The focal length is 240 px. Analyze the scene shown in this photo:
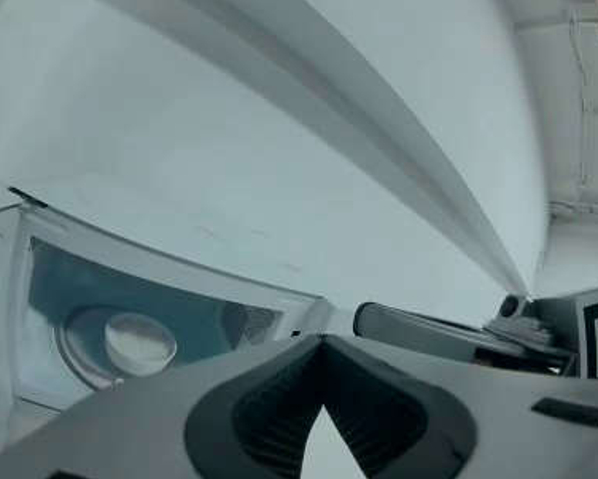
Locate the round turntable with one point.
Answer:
[77,355]

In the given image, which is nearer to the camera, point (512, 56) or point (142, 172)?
point (142, 172)

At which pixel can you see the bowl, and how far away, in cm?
(137,342), 28.4 cm

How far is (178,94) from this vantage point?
403 millimetres

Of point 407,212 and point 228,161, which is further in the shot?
point 407,212

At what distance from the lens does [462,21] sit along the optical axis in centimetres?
55.6

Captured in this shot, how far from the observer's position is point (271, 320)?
313 mm

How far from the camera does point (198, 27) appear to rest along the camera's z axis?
372mm

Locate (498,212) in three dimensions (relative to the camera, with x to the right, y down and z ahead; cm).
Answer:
(103.0, -11.9, 99.1)

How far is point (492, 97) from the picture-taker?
0.759 meters

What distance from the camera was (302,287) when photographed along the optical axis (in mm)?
311

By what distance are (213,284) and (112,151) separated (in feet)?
1.172

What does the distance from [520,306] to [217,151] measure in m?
0.529

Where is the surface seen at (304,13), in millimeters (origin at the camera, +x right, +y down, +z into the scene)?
(-1, -434, 347)

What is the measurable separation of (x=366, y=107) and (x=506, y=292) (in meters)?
2.678

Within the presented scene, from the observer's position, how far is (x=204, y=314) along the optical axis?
0.497 meters

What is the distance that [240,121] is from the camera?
476 millimetres

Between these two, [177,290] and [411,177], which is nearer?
[177,290]

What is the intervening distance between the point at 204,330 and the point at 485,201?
1.134 metres
